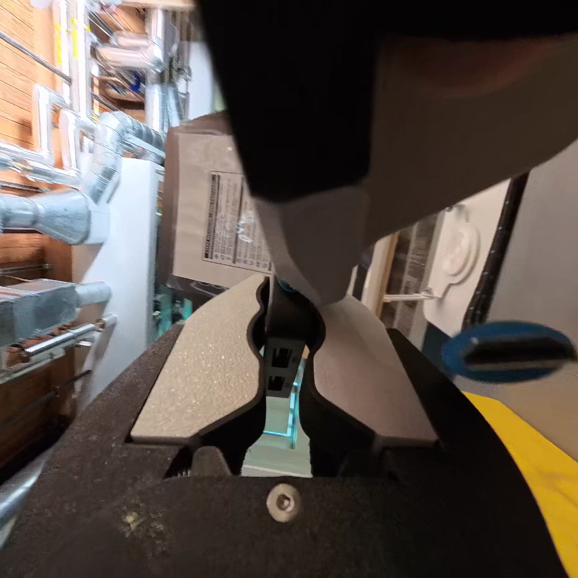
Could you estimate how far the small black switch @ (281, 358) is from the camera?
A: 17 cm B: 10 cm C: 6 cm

B

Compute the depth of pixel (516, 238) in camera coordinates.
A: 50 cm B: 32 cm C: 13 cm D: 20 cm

B

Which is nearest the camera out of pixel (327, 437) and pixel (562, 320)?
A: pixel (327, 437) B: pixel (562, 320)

A

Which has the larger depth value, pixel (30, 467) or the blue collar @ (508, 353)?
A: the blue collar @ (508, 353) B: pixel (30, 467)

B

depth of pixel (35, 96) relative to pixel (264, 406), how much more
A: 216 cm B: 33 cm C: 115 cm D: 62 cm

A

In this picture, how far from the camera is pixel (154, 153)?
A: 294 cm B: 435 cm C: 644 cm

A

